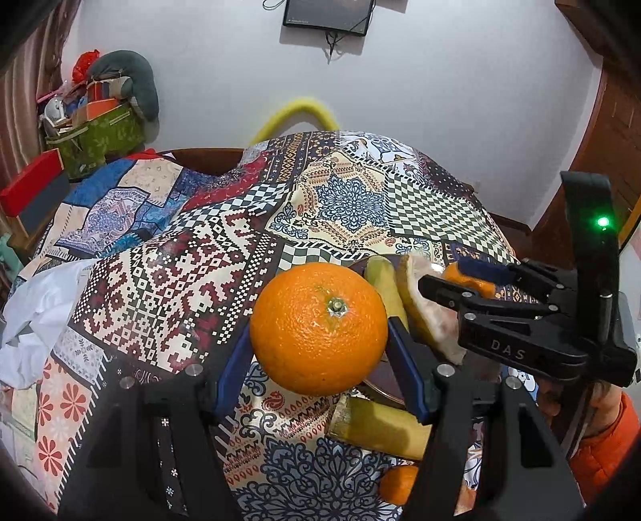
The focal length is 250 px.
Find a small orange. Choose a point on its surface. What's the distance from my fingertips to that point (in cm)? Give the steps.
Where the fingertips would meet: at (320, 322), depth ≈ 13.1 cm
Small orange: at (319, 319), depth ≈ 9.0 cm
Forward = object depth − fingertip depth = 9.0 − 13.1 = -4.1 cm
Right of the fingertips ≈ 0.0 cm
Down from the fingertips ≈ -1.2 cm
Total distance = √(forward² + right² + down²) = √((-4.1)² + 0.0² + (-1.2)²) = 4.3 cm
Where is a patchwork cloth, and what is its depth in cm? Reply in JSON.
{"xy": [174, 293], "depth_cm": 19.7}
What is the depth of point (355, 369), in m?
0.089
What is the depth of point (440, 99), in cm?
106.1
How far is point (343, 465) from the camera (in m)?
0.129
